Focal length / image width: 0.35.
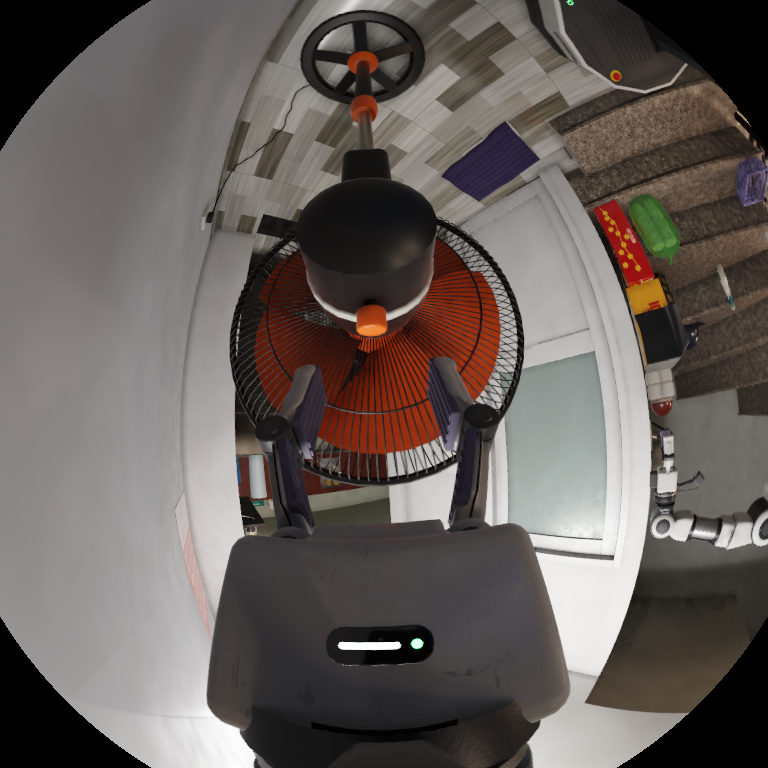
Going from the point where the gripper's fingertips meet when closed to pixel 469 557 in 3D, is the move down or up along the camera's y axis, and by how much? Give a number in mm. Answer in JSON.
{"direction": "down", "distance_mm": 31}

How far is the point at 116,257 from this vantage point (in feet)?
0.681

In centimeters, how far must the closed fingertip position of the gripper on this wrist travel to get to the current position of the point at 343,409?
15.2

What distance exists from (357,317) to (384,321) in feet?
0.065

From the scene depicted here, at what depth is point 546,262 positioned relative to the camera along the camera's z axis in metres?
1.017

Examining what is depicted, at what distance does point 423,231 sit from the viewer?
162mm

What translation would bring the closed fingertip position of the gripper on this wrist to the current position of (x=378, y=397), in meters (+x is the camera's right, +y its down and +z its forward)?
(-0.003, 0.013, 0.212)

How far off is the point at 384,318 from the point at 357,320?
0.063ft

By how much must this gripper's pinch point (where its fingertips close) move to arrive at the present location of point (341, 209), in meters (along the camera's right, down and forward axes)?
(-0.025, -0.122, 0.018)

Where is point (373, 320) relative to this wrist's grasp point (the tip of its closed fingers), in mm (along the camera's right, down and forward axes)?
(-3, -48, 46)

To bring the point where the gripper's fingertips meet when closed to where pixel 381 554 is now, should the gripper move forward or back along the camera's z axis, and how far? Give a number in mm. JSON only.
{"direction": "back", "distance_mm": 89}

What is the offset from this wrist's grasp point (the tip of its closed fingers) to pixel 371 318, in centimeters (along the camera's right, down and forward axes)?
(-0.5, -4.9, 4.6)

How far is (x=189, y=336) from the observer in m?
1.099

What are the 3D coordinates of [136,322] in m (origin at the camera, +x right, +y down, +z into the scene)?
(-0.467, -0.116, 0.350)

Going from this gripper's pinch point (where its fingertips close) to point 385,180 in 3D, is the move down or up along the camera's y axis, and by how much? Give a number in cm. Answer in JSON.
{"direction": "up", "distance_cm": 15.8}

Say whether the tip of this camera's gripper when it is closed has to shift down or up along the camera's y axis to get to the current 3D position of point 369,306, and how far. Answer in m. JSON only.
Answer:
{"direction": "up", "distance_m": 0.059}

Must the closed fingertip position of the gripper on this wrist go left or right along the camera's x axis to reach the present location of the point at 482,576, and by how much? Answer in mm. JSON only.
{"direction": "right", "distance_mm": 23}

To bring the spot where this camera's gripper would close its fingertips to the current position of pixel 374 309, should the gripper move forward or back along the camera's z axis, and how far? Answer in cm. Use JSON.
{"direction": "forward", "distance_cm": 4.8}

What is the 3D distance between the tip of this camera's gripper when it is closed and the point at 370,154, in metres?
0.311

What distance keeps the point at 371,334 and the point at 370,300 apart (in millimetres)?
25
